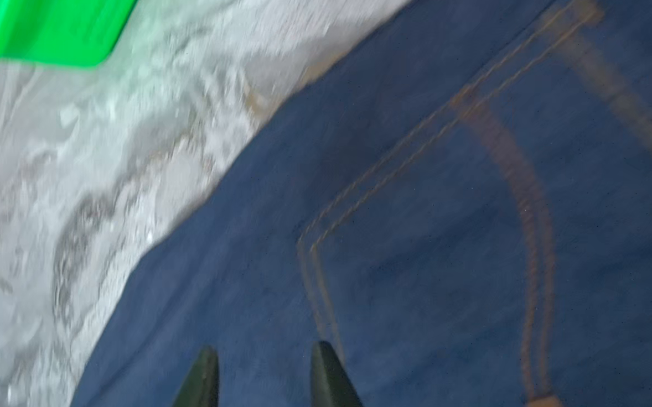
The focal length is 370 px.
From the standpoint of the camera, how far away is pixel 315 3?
0.201 m

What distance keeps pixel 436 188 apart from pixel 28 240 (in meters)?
0.374

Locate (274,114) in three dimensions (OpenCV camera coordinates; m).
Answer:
(-0.030, -0.048, 0.207)

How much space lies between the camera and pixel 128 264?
26.1 centimetres

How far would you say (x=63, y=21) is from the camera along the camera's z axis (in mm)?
223

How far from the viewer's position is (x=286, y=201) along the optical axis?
0.643 ft

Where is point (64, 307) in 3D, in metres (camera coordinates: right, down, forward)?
(-0.221, 0.083, 0.293)

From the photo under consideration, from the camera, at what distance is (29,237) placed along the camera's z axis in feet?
1.070

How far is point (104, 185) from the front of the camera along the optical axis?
27.7cm

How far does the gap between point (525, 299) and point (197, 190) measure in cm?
17.9

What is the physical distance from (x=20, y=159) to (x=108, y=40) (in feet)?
0.605

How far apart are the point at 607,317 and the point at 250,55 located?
0.645 ft

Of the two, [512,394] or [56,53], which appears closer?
[512,394]

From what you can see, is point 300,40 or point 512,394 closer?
point 512,394

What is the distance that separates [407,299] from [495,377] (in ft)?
0.122

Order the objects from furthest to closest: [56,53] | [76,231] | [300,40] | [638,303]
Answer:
[76,231], [56,53], [300,40], [638,303]

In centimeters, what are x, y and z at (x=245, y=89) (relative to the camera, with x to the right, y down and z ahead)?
(-5.1, -6.6, 22.0)

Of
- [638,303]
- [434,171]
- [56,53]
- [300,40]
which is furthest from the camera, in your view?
[56,53]

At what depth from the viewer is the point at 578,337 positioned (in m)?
0.147

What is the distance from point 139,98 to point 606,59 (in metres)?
0.270

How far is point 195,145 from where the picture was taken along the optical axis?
236 millimetres

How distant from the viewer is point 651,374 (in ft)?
0.456

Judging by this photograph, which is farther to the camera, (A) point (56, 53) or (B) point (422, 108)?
(A) point (56, 53)
